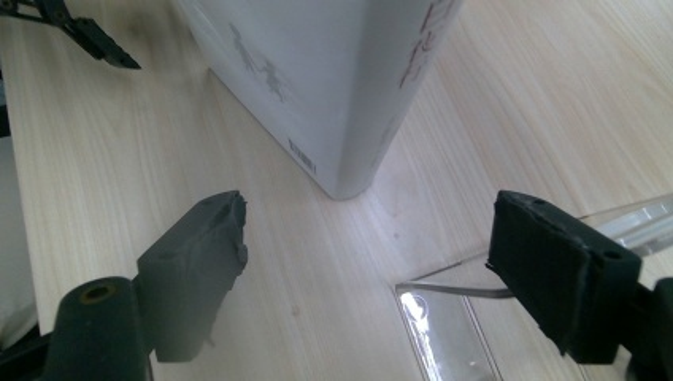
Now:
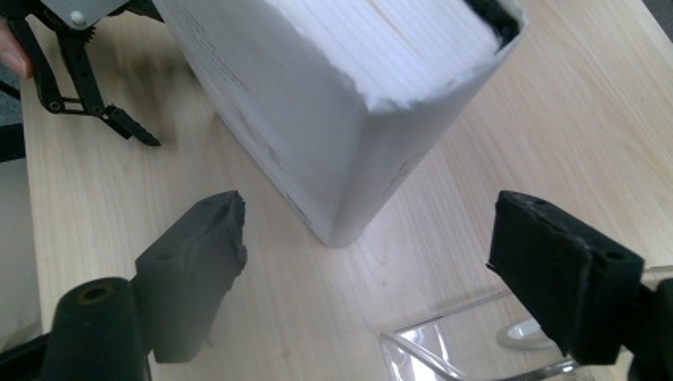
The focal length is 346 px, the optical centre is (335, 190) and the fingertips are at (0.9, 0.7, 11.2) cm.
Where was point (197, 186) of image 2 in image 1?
[197, 155]
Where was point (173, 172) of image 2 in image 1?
[169, 133]
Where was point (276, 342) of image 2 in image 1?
[286, 300]
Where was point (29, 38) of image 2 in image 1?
out of view
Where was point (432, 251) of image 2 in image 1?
[446, 201]
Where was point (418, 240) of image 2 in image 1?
[430, 190]
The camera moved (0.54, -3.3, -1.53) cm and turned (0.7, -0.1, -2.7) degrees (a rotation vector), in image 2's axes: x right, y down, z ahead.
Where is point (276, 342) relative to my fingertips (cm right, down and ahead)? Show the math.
Same point in image 1: (286, 300)
Lens distortion: small
Corrected for the turn = (286, 300) rotated by (-0.7, 0.1, 2.7) degrees = (281, 302)
Parallax in y = 302 − 342 = -40 px
Pixels from centre = 302 − 190 = 112 px
Depth = (focal length × move down − pixels from centre × move ahead) ÷ parallax = (346 × (-3.3) − 112 × (-1.53)) ÷ (-40) = (-1141.8 − (-171.36)) ÷ (-40) = -970.44 ÷ (-40) = 24.3 cm
Right of the camera = (x − centre x) × depth ÷ focal length = (276 − 335) × 24.3 ÷ 346 = -4.1 cm
Down from the camera = (y − centre y) × depth ÷ focal length = (342 − 190) × 24.3 ÷ 346 = 10.7 cm
Offset = (right, down, depth) − fingertips = (-4.1, 10.7, 24.3) − (0.9, 0.7, 11.2) = (-5.0, 10.0, 13.1) cm
Between the fingers? no
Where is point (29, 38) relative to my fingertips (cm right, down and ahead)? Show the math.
Same point in image 1: out of view, so can't triangulate
Depth ≈ 19.9 cm
Right of the camera ≈ -17.8 cm
Down from the camera ≈ -8.8 cm
Offset = (right, down, depth) − fingertips = (-17.8, -8.8, 19.9) − (0.9, 0.7, 11.2) = (-18.7, -9.5, 8.7) cm
Between the fingers? no
